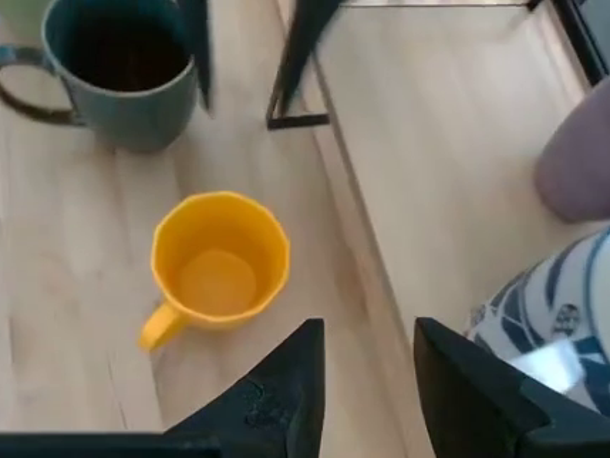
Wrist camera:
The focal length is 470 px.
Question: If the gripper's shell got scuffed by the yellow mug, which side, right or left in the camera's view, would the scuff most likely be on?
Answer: left

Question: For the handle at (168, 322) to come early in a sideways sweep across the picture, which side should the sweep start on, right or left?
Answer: left

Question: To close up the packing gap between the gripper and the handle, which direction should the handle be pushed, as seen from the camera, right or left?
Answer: right

